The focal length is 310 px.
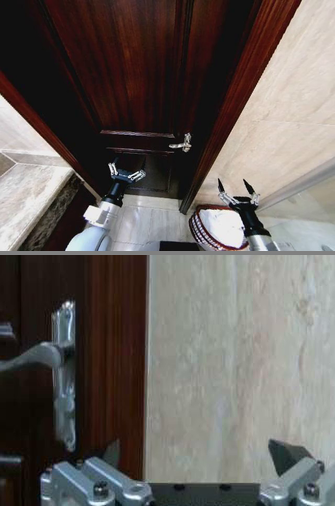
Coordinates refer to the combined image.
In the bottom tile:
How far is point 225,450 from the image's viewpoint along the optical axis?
0.318m

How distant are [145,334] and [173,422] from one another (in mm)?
75

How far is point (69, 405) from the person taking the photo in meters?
0.408

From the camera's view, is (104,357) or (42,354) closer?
(104,357)

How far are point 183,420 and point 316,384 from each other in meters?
0.133

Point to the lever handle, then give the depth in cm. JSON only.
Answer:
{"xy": [26, 362], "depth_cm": 37.3}

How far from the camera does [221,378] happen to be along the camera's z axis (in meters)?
0.308

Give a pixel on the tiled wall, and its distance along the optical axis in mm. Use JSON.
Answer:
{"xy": [311, 282], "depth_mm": 288}

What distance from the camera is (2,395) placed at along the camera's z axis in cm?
43.1

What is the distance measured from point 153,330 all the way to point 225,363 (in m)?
0.075

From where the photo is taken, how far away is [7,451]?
0.442 metres

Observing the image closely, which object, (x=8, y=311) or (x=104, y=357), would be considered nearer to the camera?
(x=104, y=357)

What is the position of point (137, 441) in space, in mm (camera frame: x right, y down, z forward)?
(-28, 42, 300)

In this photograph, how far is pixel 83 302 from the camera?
11.88 inches

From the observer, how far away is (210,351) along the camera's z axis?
0.305 m

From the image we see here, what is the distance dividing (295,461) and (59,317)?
12.77 inches

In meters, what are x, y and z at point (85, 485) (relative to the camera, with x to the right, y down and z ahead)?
(-0.036, 0.035, 0.143)

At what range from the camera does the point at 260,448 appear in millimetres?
314

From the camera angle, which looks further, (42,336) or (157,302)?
(42,336)
